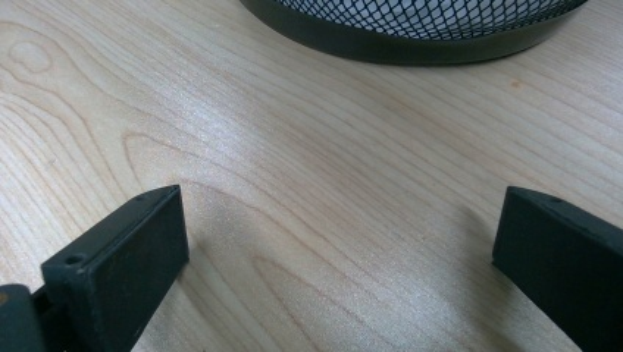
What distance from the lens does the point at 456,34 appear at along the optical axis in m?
0.114

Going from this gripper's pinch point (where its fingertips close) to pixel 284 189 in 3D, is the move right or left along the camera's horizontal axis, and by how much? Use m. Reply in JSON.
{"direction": "left", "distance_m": 0.018}

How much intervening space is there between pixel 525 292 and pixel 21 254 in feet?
0.457

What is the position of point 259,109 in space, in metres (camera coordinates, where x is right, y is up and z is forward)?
(-0.019, 0.025, 0.120)

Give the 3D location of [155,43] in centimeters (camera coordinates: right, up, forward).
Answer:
(-6.7, 5.7, 13.7)

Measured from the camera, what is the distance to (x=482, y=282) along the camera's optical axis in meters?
0.091

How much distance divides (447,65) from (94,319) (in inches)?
5.43

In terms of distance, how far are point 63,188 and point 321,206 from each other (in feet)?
0.281

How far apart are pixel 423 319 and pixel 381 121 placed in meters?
0.067

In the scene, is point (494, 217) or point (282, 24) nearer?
point (494, 217)

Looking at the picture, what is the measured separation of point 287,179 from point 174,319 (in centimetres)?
5.2

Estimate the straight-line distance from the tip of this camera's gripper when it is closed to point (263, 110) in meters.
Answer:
0.041

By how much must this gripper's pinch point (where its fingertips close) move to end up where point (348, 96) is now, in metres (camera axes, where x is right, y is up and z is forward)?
(0.006, 0.037, 0.011)

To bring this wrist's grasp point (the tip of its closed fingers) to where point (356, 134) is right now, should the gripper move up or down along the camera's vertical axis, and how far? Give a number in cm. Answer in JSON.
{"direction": "up", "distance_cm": 2.1}

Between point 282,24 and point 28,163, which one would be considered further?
point 282,24

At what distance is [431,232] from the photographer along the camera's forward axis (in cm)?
9.8

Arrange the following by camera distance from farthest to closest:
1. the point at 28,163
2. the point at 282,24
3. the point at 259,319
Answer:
the point at 282,24
the point at 28,163
the point at 259,319

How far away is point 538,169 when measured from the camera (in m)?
0.108

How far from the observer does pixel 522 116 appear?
0.388ft

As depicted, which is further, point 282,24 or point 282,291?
point 282,24

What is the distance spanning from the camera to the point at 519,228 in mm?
75

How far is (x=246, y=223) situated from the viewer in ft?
0.327

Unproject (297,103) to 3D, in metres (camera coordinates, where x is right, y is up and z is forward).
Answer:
(-0.005, 0.027, 0.121)

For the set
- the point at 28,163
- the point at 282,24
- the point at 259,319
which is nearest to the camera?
the point at 259,319

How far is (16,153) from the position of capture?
0.112m

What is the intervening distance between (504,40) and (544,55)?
1.14 inches

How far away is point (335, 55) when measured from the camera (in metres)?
0.132
